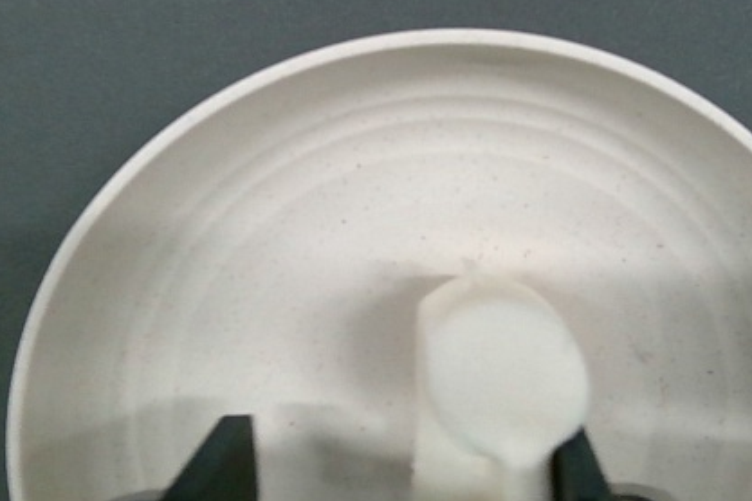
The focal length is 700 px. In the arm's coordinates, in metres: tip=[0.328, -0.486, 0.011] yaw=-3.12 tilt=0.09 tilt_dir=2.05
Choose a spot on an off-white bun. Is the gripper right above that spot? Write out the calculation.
Off-white bun: pixel (493, 393)
Going straight down, the gripper lands at: (401, 473)
Error right in the image ≈ 0.020 m
Error up in the image ≈ 0.028 m
Image right, in the arm's axes = (cos(yaw), sin(yaw)) = (cos(-3.12), sin(-3.12)) = (-1.000, -0.022)
Image up, in the arm's axes = (-sin(yaw), cos(yaw)) = (0.022, -1.000)
Move = error right · image right + error up · image up = 0.020 · (-1.000, -0.022) + 0.028 · (0.022, -1.000) = (-0.019, -0.028) m
Goal = tip + move = (0.328, -0.486) + (-0.019, -0.028) = (0.309, -0.514) m
Distance to move = √((-0.019)² + (-0.028)²) = 0.034 m
Lined up (within 0.02 m)? 0.034 ≥ 0.02, so no
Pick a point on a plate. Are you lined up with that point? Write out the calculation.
Plate: pixel (458, 130)
Going straight down, the gripper lands at: (401, 473)
Error right in the image ≈ 0.016 m
Error up in the image ≈ 0.080 m
Image right, in the arm's axes = (cos(yaw), sin(yaw)) = (cos(-3.12), sin(-3.12)) = (-1.000, -0.022)
Image up, in the arm's axes = (-sin(yaw), cos(yaw)) = (0.022, -1.000)
Move = error right · image right + error up · image up = 0.016 · (-1.000, -0.022) + 0.080 · (0.022, -1.000) = (-0.014, -0.080) m
Goal = tip + move = (0.328, -0.486) + (-0.014, -0.080) = (0.314, -0.566) m
Distance to move = √((-0.014)² + (-0.080)²) = 0.081 m
Lined up (within 0.02 m)? 0.081 ≥ 0.02, so no
